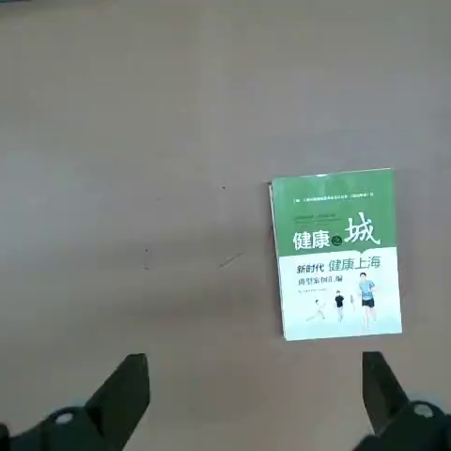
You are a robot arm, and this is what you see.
[request] Along the approach direction, how far must the gripper still advance to reach the green book at (335,256) in mm?
[reply] 371 mm
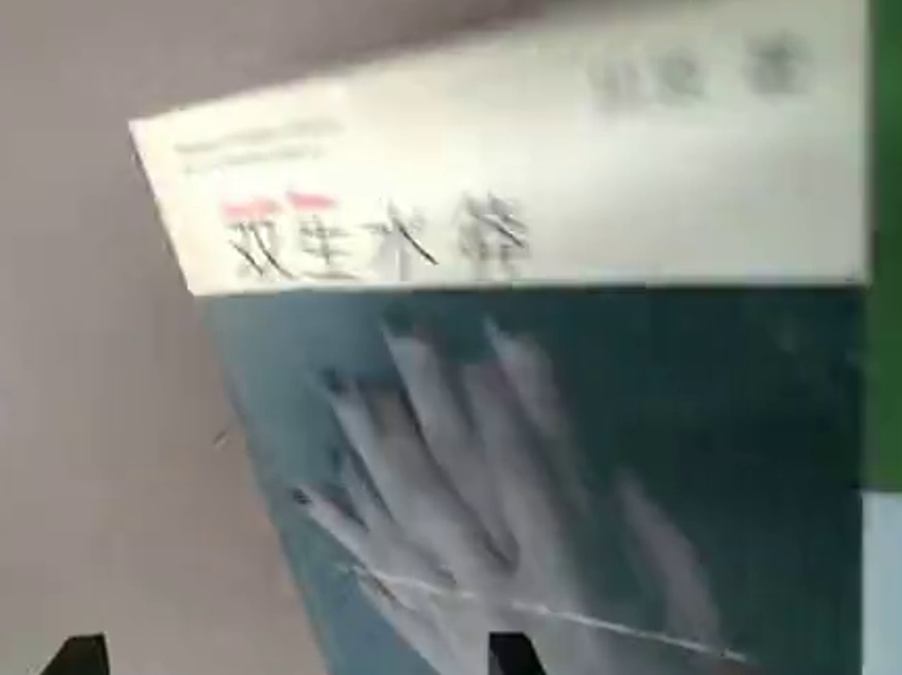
[request] Along the approach direction, how far must the gripper still advance to reach the thin hand-cover book at (575,471) in mm?
[reply] 41 mm
